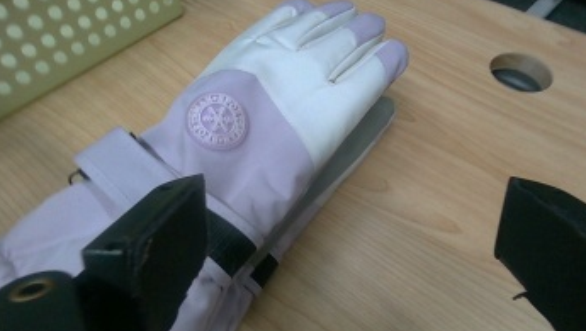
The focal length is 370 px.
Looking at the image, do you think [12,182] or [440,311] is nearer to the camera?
[440,311]

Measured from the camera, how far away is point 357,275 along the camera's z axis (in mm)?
207

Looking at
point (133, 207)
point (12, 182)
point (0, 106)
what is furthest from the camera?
point (0, 106)

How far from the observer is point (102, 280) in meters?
0.066

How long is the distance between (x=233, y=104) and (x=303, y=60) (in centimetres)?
4.7

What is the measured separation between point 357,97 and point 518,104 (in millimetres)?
168

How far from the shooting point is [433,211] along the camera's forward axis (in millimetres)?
228

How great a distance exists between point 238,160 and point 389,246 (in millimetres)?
105

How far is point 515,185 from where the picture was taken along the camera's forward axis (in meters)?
0.085

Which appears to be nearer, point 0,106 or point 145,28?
point 0,106

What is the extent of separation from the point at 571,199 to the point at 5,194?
309 mm

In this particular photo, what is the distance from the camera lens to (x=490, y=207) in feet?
0.743

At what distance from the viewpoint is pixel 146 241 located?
6.9 cm

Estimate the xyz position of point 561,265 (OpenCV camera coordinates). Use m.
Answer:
(0.054, 0.020, 0.070)

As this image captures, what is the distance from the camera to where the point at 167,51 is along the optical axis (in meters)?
0.338

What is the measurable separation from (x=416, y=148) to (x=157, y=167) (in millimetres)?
172

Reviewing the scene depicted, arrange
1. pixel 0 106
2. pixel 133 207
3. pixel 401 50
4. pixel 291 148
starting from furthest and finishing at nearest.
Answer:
pixel 0 106, pixel 401 50, pixel 291 148, pixel 133 207

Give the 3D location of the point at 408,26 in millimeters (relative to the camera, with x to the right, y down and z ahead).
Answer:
(108, -130, 344)

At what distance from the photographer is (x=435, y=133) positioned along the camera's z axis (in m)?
0.265

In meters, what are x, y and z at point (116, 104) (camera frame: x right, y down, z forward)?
(-0.139, -0.048, 0.301)

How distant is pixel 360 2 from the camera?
36.9cm

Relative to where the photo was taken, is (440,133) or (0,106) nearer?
(440,133)

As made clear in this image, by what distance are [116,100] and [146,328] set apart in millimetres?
274
